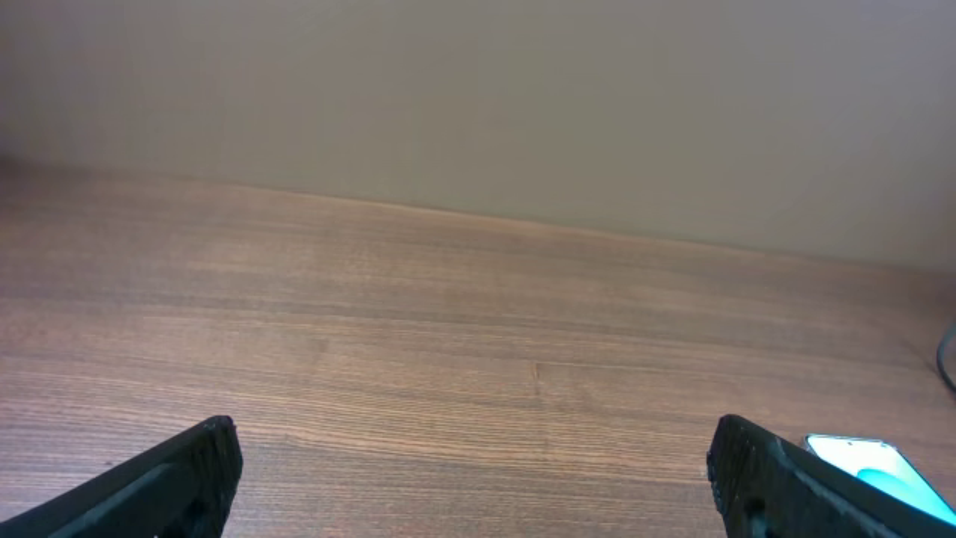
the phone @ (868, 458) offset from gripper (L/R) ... 27.6 centimetres right
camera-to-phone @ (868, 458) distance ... 33.8 centimetres
